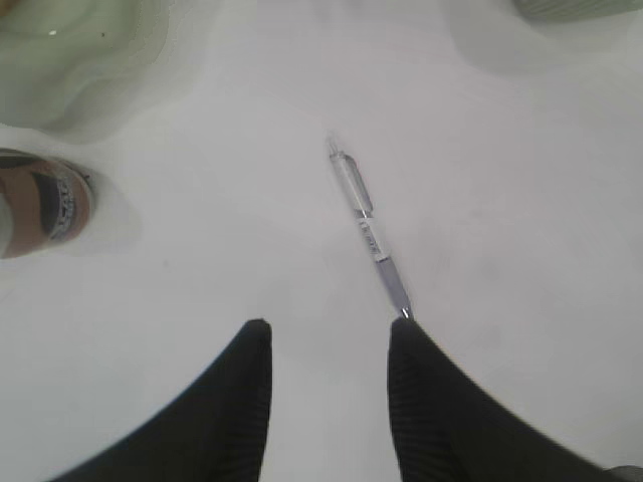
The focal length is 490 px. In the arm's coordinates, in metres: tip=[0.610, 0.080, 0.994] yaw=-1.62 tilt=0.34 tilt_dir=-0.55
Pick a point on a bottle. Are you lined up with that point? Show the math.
Bottle: pixel (45, 193)
Spot straight below the gripper: (272, 244)
Error right in the image ≈ -0.117 m
Error up in the image ≈ 0.037 m
Image right, in the arm's axes = (cos(yaw), sin(yaw)) = (cos(-1.62), sin(-1.62)) = (-0.049, -0.999)
Image up, in the arm's axes = (-sin(yaw), cos(yaw)) = (0.999, -0.049)
Move = error right · image right + error up · image up = -0.117 · (-0.049, -0.999) + 0.037 · (0.999, -0.049) = (0.043, 0.115) m
Target = tip + move = (0.610, 0.080) + (0.043, 0.115) = (0.653, 0.195) m
Distance to move = √(0.043² + 0.115²) = 0.123 m
Lined up (within 0.02 m)? 0.123 ≥ 0.02, so no
